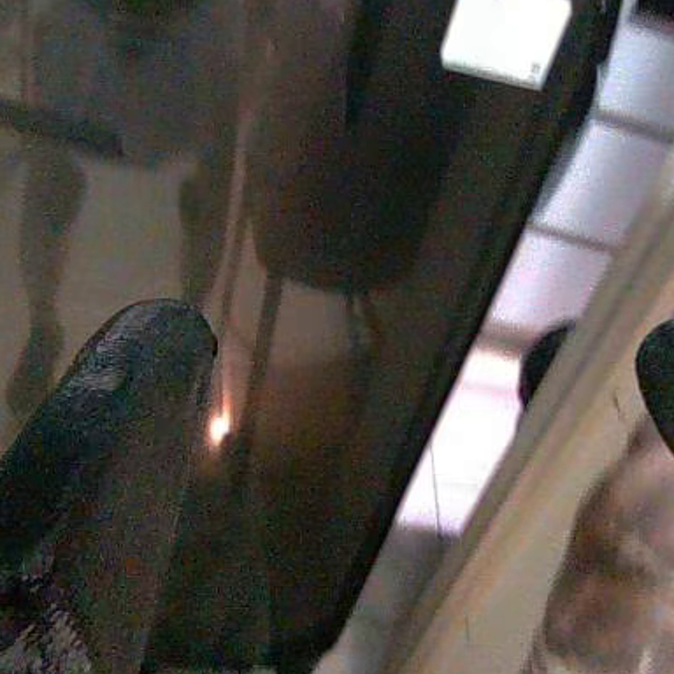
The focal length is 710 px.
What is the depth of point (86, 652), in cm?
6.3
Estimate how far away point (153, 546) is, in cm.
7.9
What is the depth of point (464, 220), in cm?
40.4
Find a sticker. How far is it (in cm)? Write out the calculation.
Location: (506, 28)
Edges: (452, 16), (556, 46)
Span in pixels = sqrt((556 - 452)**2 + (46 - 16)**2) = 108 px
True span ~ 5.5 cm
Depth = focal length * true span / span in pixels = 710 * 5.5 / 108 = 36.2 cm
